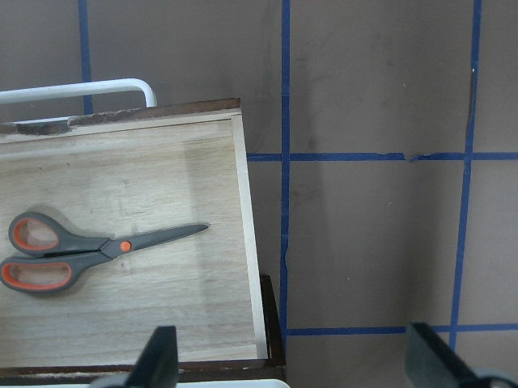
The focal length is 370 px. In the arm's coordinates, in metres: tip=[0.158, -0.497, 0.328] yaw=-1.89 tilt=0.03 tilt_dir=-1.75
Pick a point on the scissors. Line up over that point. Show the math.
Scissors: at (61, 254)
Going straight down, the gripper lands at: (264, 216)
Error right in the picture: about -0.200 m
Error up in the picture: about -0.013 m
Picture right, in the arm's axes = (cos(yaw), sin(yaw)) = (cos(-1.89), sin(-1.89)) = (-0.314, -0.949)
Picture up, in the arm's axes = (-sin(yaw), cos(yaw)) = (0.949, -0.314)
Move = error right * picture right + error up * picture up = -0.200 * (-0.314, -0.949) + (-0.013) * (0.949, -0.314) = (0.050, 0.194) m
Target = tip + move = (0.158, -0.497) + (0.050, 0.194) = (0.208, -0.303) m
Length of the move = sqrt(0.050^2 + 0.194^2) = 0.200 m
Lined up already (within 0.02 m)? 0.200 >= 0.02, so no
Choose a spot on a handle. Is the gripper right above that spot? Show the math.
Handle: at (26, 275)
Going straight down, the gripper lands at: (264, 216)
Error right in the picture: about -0.237 m
Error up in the picture: about -0.034 m
Picture right, in the arm's axes = (cos(yaw), sin(yaw)) = (cos(-1.89), sin(-1.89)) = (-0.314, -0.949)
Picture up, in the arm's axes = (-sin(yaw), cos(yaw)) = (0.949, -0.314)
Move = error right * picture right + error up * picture up = -0.237 * (-0.314, -0.949) + (-0.034) * (0.949, -0.314) = (0.042, 0.236) m
Target = tip + move = (0.158, -0.497) + (0.042, 0.236) = (0.200, -0.261) m
Length of the move = sqrt(0.042^2 + 0.236^2) = 0.240 m
Lined up (within 0.02 m)? 0.240 >= 0.02, so no
